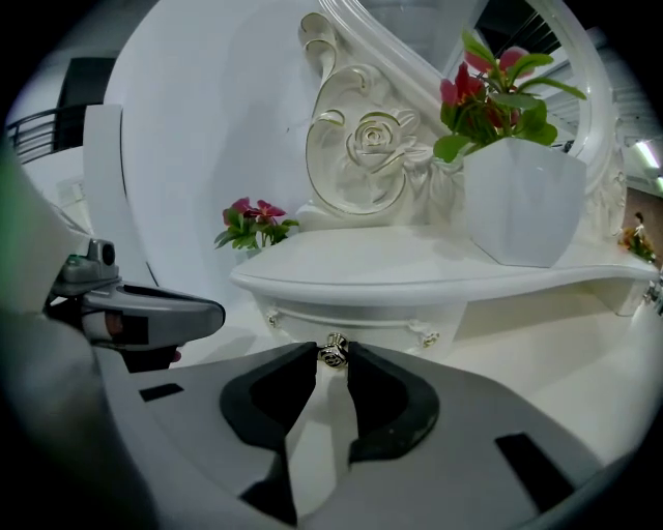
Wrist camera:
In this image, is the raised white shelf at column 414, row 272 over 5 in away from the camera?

no

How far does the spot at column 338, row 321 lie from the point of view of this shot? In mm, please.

109 mm

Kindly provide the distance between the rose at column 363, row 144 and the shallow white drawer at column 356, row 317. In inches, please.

6.2 in

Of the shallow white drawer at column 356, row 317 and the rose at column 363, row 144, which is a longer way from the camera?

the rose

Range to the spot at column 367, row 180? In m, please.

0.158 m

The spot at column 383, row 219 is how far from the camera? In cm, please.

17.2 cm

